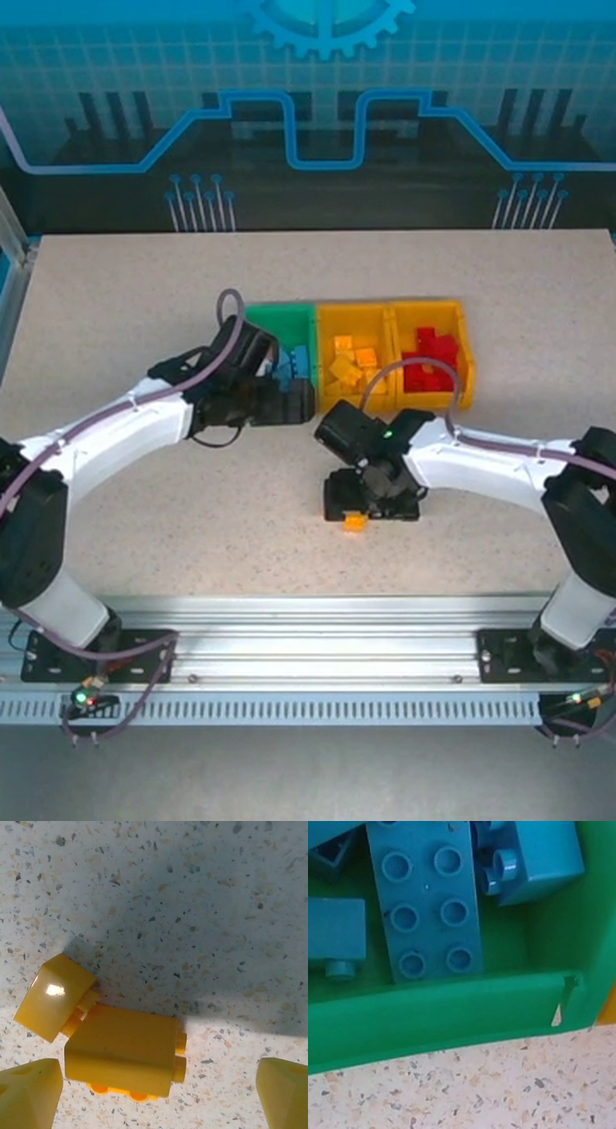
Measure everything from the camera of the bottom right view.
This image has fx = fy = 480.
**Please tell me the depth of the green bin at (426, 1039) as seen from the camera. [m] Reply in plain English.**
Estimated at 0.154 m.

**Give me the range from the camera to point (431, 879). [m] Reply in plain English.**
Around 0.156 m.

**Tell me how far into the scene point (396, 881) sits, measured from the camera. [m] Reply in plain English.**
Depth: 0.152 m.

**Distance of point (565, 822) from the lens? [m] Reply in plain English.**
0.147 m from the camera.

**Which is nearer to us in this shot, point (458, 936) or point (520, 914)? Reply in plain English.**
Looks like point (458, 936).

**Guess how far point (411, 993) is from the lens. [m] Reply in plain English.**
It's about 0.145 m away.

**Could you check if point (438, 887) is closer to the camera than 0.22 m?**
yep

